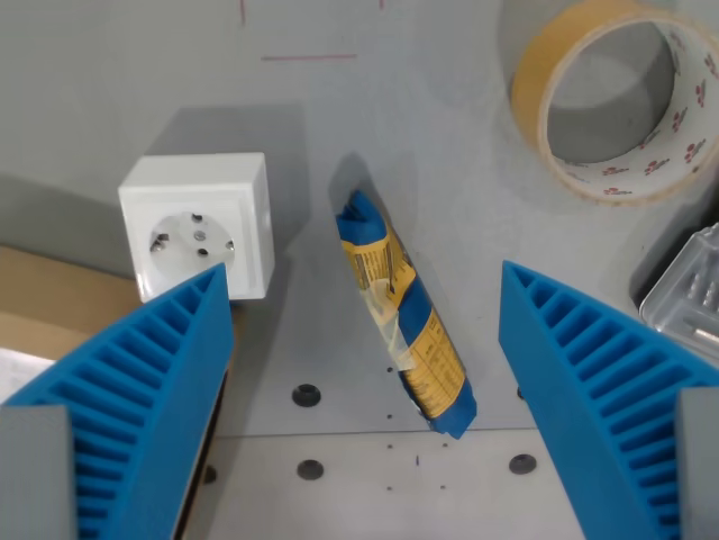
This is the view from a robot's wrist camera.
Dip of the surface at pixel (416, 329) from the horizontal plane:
49°
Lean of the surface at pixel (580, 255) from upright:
90°
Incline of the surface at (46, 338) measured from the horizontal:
32°
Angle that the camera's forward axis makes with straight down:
27°
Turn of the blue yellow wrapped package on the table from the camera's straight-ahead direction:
23°
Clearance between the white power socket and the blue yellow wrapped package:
3.4cm
